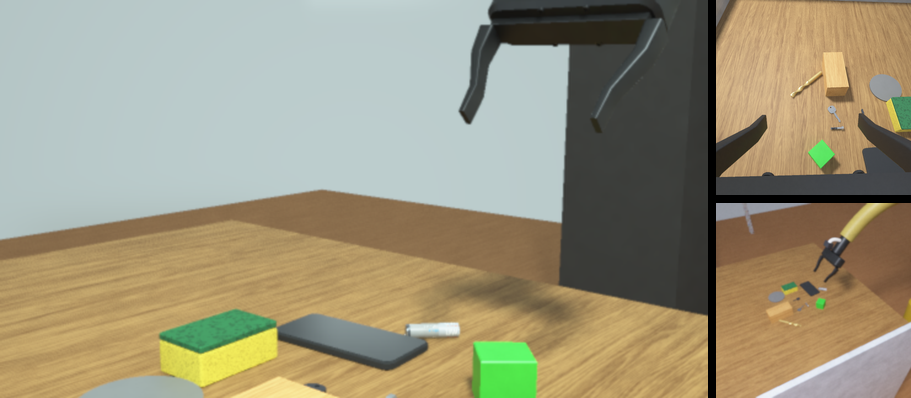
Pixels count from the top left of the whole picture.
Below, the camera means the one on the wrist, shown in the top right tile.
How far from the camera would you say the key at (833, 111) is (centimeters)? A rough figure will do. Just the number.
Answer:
37
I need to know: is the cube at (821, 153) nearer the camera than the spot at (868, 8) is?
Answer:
Yep
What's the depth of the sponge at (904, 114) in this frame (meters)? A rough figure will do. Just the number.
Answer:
0.34
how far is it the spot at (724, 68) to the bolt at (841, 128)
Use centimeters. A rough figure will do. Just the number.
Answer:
40
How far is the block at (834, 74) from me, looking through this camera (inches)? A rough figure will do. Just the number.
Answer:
15
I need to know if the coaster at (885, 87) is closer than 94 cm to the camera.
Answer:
Yep
